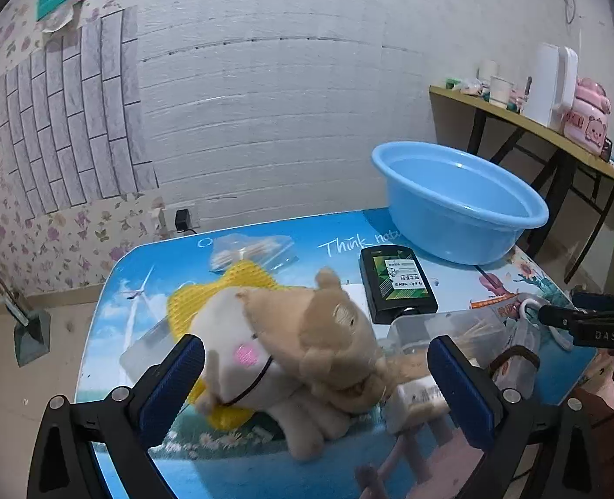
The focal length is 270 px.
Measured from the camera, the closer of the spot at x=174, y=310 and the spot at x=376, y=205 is the spot at x=174, y=310.
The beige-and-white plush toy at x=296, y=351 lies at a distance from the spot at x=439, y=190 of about 395 millimetres.
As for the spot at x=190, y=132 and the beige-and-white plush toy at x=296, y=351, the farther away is the spot at x=190, y=132.
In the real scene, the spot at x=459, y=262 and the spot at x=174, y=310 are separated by 302 millimetres, point to point.
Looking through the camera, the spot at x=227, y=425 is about 127 millimetres away.
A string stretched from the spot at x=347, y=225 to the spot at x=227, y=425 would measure 281 millimetres.
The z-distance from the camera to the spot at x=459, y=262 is 285 millimetres.
